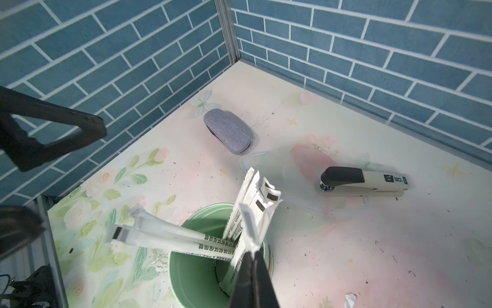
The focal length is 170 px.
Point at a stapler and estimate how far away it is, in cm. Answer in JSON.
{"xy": [344, 181], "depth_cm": 30.3}
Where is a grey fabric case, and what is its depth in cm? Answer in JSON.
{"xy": [231, 134], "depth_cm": 42.3}
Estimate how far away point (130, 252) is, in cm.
35.5
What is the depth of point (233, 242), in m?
0.240
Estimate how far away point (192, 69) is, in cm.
59.6
